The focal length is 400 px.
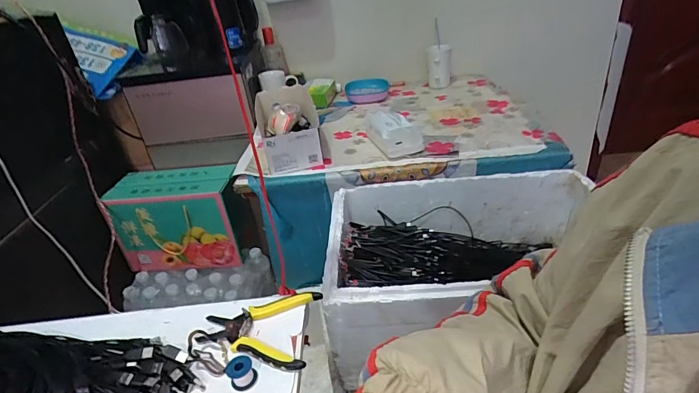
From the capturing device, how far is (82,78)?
987 millimetres

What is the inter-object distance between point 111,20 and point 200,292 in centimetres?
80.2

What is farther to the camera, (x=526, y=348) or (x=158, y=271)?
(x=158, y=271)

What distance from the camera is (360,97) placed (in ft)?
3.954

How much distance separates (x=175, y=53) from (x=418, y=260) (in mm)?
899

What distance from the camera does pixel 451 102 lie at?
1152 mm

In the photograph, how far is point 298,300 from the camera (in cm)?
56.2

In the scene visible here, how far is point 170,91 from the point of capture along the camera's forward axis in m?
0.975

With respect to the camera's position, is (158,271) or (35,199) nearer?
(35,199)

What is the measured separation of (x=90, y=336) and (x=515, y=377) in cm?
55.1

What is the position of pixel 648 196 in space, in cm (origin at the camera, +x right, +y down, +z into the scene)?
(17.6, 0.0, 23.5)

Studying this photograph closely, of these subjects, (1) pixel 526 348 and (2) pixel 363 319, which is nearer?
(1) pixel 526 348

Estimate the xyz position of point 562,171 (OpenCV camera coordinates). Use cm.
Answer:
(44.5, -5.3, 83.6)

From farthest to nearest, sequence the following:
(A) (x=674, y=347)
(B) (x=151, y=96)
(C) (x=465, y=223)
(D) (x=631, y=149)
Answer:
(D) (x=631, y=149)
(B) (x=151, y=96)
(C) (x=465, y=223)
(A) (x=674, y=347)

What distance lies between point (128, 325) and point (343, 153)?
0.552m

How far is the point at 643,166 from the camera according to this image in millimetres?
247

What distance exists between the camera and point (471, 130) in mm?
964

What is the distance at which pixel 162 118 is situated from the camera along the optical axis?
3.413 feet

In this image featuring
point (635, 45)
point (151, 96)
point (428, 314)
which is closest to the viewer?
point (428, 314)

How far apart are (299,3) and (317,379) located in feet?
3.208

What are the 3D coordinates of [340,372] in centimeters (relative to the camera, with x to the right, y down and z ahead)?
(-1.5, 29.6, 68.0)

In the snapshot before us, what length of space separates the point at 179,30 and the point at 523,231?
3.350 feet

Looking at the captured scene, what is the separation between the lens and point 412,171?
0.848m
